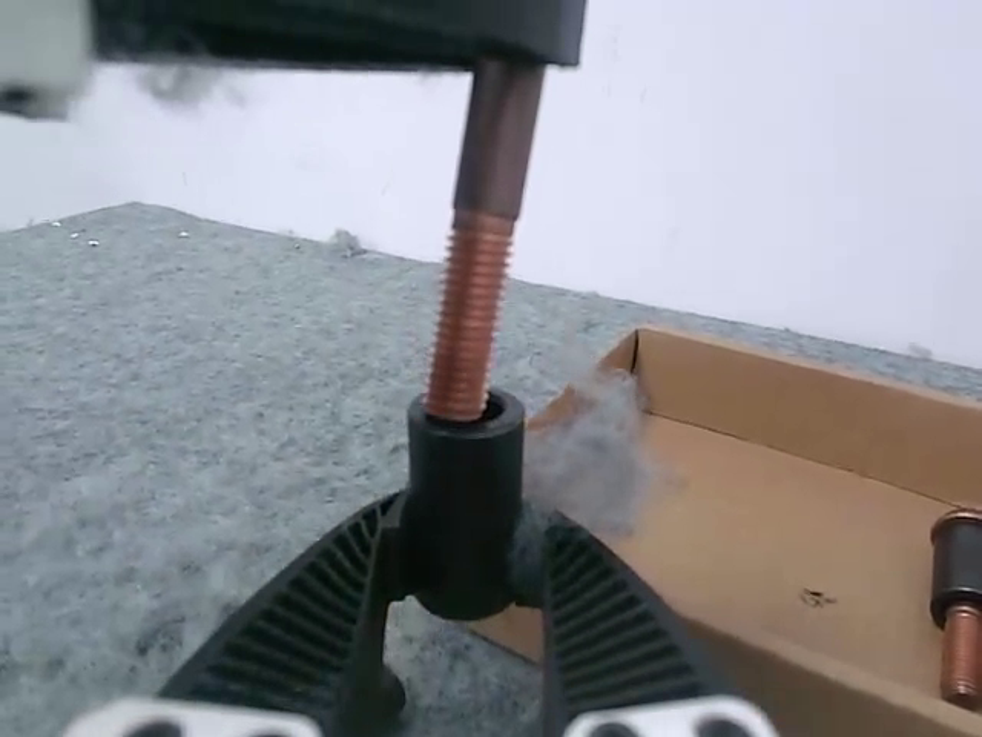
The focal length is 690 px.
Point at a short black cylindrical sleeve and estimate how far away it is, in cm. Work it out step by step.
Location: (464, 481)
Edges: (405, 499), (520, 509)
Span in pixels = sqrt((520 - 405)^2 + (509 - 499)^2) = 115 px
Actual span: about 1.9 cm
Distance from the camera = focal length * actual span / span in pixels = 690 * 1.9 / 115 = 11.4 cm
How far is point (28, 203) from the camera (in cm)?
81.4
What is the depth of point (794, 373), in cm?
29.9
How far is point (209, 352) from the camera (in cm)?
37.2
